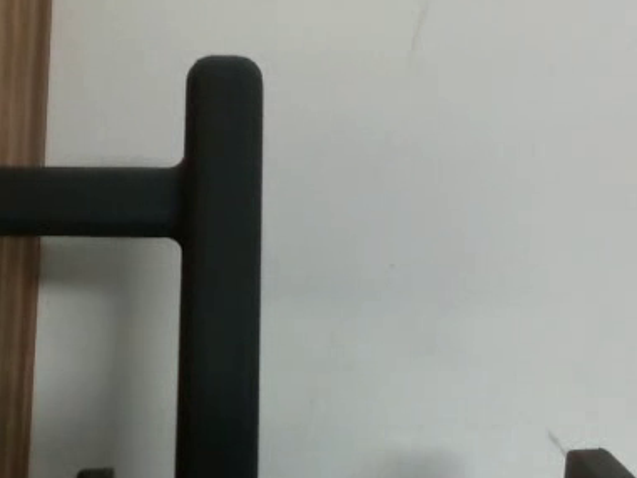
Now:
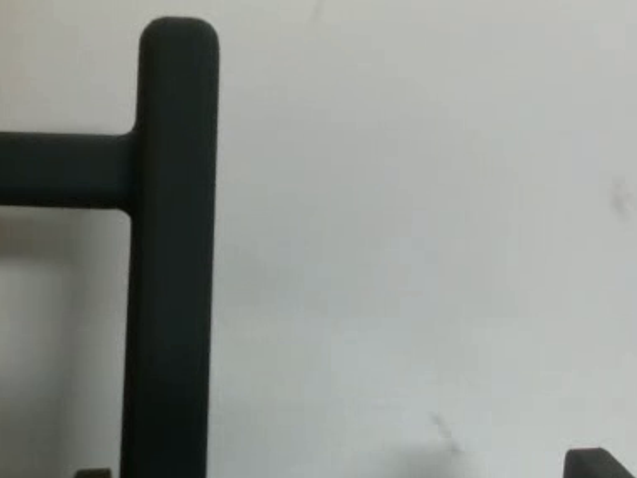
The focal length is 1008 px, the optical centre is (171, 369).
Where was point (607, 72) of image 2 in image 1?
out of view
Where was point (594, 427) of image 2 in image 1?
out of view
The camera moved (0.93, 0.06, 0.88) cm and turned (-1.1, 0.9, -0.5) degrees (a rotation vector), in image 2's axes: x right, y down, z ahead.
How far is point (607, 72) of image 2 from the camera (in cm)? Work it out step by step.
Match in image 1: out of view, so can't triangulate
Estimated depth ≈ 24.6 cm
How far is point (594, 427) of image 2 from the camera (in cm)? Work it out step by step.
Match in image 1: out of view, so can't triangulate
Estimated depth ≈ 23.3 cm
